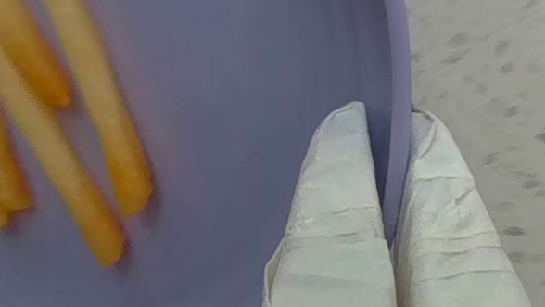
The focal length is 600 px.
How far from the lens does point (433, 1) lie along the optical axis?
0.405 ft

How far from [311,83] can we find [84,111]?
0.06 metres

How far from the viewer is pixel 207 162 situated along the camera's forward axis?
0.16 metres

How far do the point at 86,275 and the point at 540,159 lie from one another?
0.13 m

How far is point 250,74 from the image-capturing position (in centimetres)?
14.7

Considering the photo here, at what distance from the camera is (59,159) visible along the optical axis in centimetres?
16.7

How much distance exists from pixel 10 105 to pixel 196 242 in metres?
0.06

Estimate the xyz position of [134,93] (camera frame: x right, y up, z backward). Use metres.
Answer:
(-0.035, 0.016, -0.158)

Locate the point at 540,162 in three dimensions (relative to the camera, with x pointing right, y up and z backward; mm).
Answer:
(60, -2, -130)

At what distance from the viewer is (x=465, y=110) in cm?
13.1

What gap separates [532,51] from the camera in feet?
0.40

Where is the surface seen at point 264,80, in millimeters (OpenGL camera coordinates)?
(-2, 18, -145)

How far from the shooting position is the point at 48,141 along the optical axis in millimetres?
166

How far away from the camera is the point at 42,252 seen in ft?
0.60

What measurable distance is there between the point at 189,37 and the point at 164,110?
20 mm

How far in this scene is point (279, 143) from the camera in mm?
147

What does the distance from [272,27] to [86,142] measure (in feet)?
0.20

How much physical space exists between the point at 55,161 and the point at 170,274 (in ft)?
0.14
